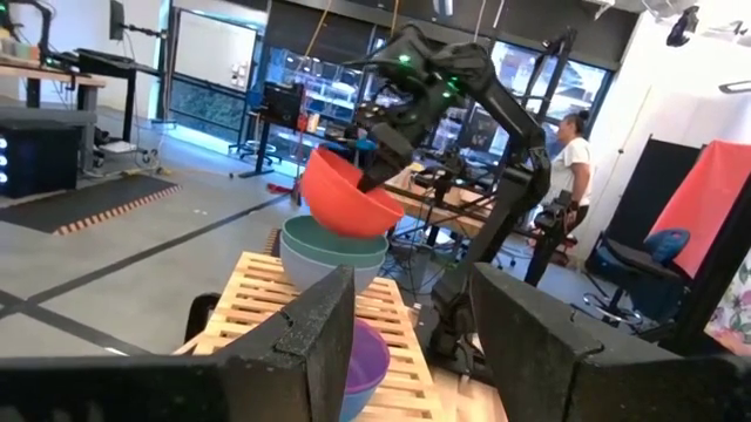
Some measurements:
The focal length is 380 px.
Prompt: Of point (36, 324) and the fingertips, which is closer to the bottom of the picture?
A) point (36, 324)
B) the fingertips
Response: A

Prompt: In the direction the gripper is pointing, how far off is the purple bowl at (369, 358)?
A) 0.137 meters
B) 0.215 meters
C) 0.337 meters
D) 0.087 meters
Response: B

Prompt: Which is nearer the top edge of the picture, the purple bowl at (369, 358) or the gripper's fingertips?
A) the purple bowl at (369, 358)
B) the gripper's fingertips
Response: B

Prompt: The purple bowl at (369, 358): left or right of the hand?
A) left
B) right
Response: A

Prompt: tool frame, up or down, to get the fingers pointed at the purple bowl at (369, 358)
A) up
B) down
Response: B

